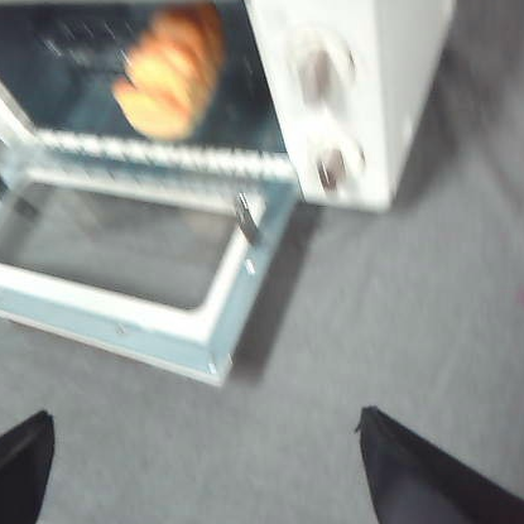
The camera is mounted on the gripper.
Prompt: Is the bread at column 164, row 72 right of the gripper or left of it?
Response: left

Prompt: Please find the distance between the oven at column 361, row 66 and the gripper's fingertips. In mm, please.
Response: 247 millimetres

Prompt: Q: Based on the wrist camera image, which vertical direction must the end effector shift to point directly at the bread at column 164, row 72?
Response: up

